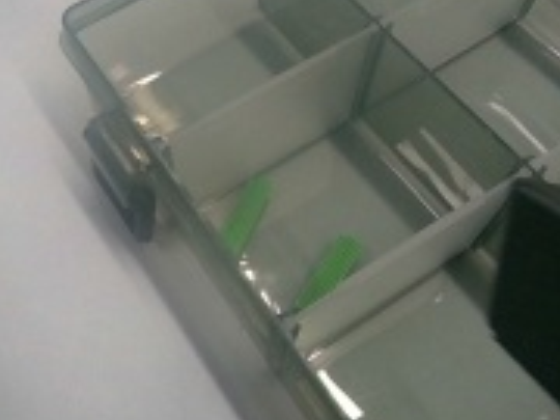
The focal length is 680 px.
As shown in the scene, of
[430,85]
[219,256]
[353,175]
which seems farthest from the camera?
[353,175]

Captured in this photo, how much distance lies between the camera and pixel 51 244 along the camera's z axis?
182mm

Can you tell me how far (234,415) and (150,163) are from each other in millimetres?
65

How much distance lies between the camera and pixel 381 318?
17.9 centimetres

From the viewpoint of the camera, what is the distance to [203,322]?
17.6cm

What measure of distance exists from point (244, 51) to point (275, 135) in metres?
0.045

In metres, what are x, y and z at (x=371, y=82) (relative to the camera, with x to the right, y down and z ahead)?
(0.023, -0.034, 0.185)

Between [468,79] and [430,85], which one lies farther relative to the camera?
[468,79]

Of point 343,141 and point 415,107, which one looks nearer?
point 415,107

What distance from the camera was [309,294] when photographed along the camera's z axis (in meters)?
0.178

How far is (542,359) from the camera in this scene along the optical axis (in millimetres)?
95

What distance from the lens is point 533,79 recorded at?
21.4 cm

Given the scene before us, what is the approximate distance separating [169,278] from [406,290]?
60mm

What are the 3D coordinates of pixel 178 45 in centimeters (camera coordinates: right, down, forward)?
(-3.1, -5.0, 20.3)

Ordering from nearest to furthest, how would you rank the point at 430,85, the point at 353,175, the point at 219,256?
1. the point at 219,256
2. the point at 430,85
3. the point at 353,175

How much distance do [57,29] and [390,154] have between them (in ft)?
0.374

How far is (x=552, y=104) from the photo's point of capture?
8.29 inches

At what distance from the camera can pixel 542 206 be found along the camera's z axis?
0.302 feet

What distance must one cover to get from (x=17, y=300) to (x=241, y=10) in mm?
112

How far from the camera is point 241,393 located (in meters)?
0.169

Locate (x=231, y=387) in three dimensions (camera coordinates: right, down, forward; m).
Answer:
(-0.012, 0.044, 0.170)

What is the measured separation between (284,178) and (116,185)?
0.051m
